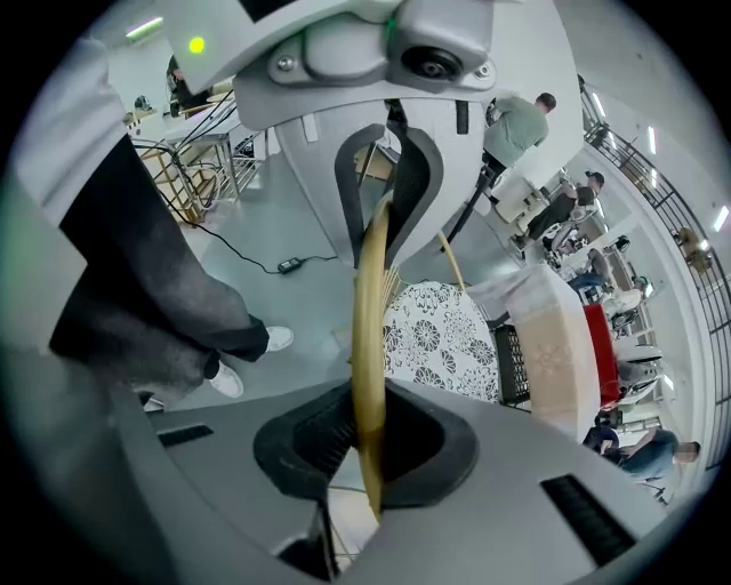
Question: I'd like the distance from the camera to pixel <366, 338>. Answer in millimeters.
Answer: Looks like 94 mm.

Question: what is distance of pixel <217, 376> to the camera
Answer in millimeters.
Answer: 541 mm from the camera.

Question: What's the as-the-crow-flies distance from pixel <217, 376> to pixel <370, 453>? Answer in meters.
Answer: That's roughly 0.826 m.

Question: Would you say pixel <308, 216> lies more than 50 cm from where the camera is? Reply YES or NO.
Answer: YES

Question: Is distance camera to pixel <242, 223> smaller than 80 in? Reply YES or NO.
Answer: YES

